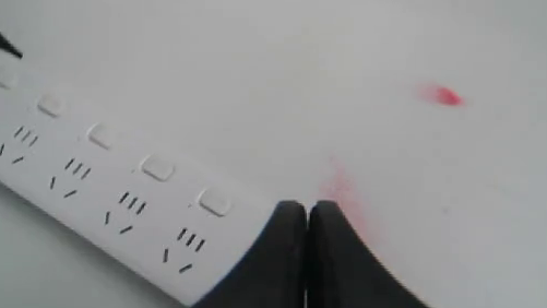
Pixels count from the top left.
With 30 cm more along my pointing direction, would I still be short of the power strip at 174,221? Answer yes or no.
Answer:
no
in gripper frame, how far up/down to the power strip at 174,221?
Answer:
8.2 cm down
